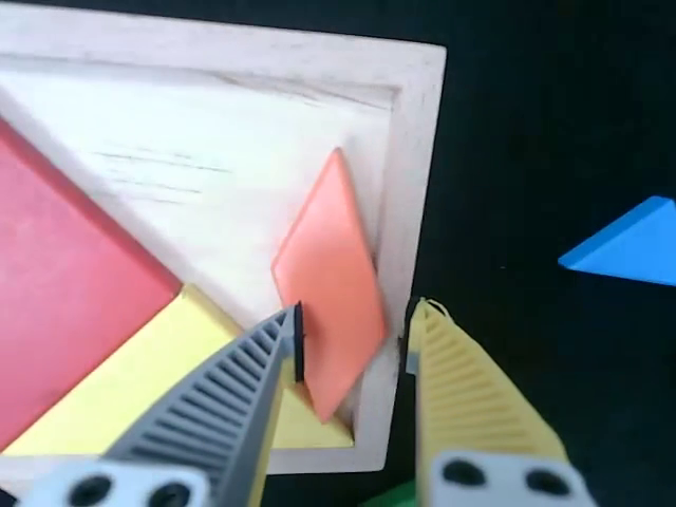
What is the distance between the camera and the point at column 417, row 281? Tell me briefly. 13.6 centimetres, roughly.
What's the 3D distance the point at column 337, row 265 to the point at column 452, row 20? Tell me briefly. Best guess: 6.7 centimetres.
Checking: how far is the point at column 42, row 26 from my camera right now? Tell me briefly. About 10.5 centimetres.
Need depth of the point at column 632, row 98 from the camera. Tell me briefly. About 12.9 centimetres from the camera.
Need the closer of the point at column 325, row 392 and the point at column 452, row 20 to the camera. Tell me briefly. The point at column 452, row 20 is closest.
